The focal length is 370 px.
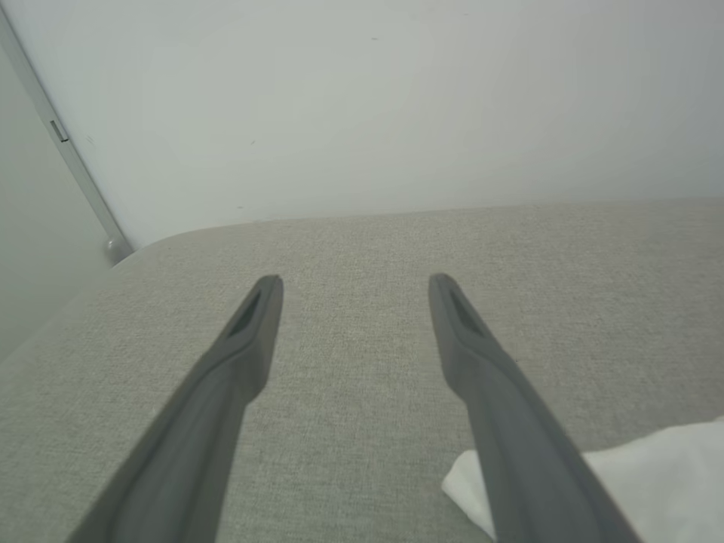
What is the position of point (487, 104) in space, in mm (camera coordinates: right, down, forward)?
(172, -229, 493)

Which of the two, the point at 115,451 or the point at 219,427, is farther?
the point at 115,451

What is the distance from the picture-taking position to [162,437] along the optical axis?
0.063 m

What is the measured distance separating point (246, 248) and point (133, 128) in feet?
1.319

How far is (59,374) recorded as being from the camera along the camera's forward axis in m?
0.265

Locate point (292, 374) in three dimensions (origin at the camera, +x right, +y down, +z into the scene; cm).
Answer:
(-4.2, 6.2, 22.6)

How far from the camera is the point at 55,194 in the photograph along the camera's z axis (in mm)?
611

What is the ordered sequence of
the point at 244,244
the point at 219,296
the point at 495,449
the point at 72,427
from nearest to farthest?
the point at 495,449, the point at 72,427, the point at 219,296, the point at 244,244

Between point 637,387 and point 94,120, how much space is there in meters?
0.789

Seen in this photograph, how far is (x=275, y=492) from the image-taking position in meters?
0.172

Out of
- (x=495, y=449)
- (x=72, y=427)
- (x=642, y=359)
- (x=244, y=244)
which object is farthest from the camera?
(x=244, y=244)

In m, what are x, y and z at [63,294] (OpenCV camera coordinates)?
(-0.510, 0.040, 0.629)

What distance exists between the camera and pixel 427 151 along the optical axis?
54.4 cm

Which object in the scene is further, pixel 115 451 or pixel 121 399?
pixel 121 399

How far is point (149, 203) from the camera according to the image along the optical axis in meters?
0.692

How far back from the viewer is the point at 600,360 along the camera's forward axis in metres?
0.197

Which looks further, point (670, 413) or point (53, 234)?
point (53, 234)

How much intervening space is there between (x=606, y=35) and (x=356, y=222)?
0.385 metres

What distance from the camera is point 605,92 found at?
0.458 metres

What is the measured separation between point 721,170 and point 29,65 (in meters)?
1.054

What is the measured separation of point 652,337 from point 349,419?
0.177 meters

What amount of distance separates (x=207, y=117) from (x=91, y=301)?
1.147 feet

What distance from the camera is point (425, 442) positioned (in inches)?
7.04
